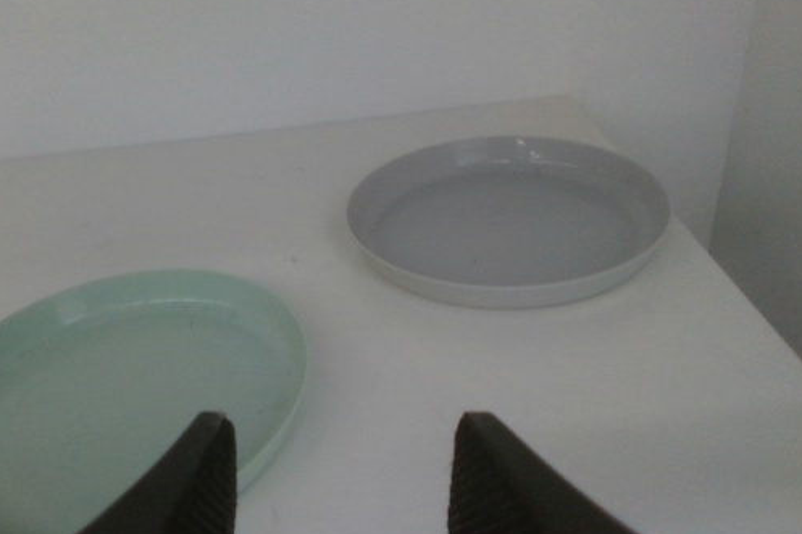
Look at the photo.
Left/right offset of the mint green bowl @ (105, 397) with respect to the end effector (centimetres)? left: 10.6 centimeters
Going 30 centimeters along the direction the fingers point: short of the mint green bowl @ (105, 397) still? no
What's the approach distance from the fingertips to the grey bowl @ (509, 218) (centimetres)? 34.2 centimeters
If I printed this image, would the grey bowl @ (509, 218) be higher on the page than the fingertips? yes
